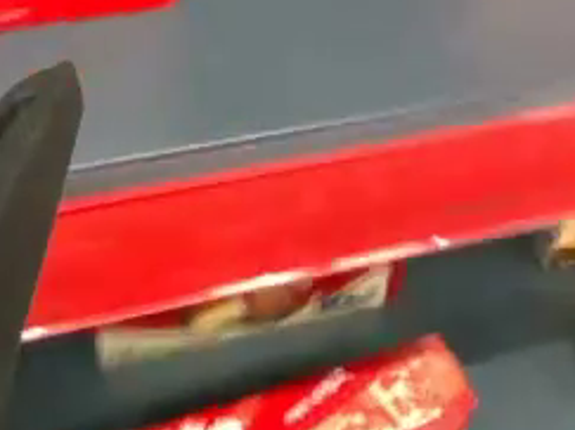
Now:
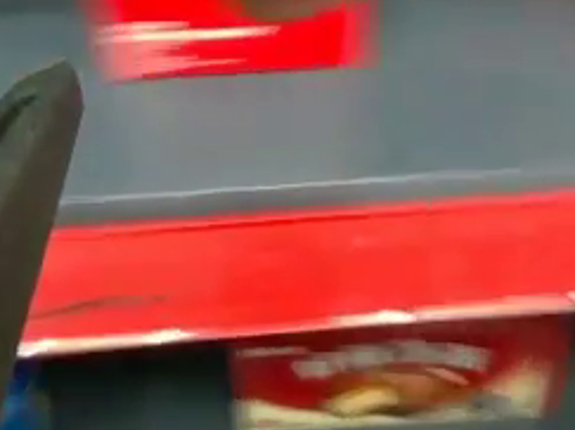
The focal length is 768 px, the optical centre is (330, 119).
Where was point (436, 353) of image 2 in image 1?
hidden
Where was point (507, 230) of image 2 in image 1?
[334, 185]
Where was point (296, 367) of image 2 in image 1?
hidden
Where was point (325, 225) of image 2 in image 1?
[135, 204]
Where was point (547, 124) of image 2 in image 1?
[371, 61]
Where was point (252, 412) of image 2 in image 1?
[106, 344]
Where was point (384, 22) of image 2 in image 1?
out of view
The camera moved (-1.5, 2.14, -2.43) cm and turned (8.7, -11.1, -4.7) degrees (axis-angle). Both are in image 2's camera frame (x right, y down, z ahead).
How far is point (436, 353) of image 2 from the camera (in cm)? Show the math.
Same point in image 1: hidden, so can't triangulate
Depth by eye ≈ 60.3 cm
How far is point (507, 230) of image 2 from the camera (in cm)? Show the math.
Same point in image 1: (334, 185)
Lens distortion: small
Without the rotation = (334, 185) rotated by (-8.7, 11.1, 4.7) degrees = (476, 314)
Disparity in y = 314 − 230 = 84 px
Pixels from centre = 314 − 119 = 195 px
Depth = (focal length × move down − pixels from centre × move ahead) / disparity = (768 × 2.14 − 195 × (-2.43)) / 84 = (1643.52 − (-473.85)) / 84 = 2117.37 / 84 = 25.2 cm
